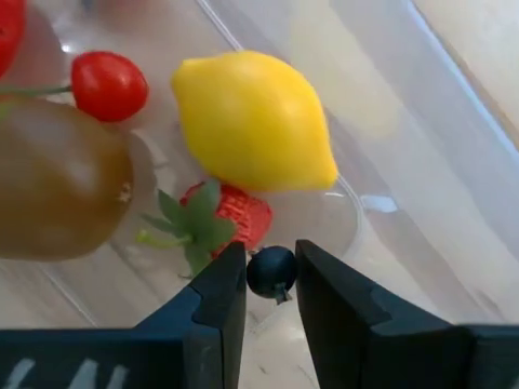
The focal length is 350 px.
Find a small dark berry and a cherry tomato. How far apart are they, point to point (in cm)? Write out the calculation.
Small dark berry: pixel (269, 271), depth ≈ 9.6 cm
Cherry tomato: pixel (108, 85), depth ≈ 11.6 cm
Difference across the image ≈ 7.7 cm
Depth difference = 11.6 - 9.6 = 2.0 cm
Distance = √(difference across the image² + depth difference²) = √(7.7² + 2.0²) = 8.0 cm
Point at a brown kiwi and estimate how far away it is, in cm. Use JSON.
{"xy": [17, 177], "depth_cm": 10.0}
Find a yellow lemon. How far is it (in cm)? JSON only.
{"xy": [254, 122], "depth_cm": 10.3}
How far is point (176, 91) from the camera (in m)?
0.113
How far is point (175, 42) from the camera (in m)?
0.146
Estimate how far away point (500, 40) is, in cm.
16.0
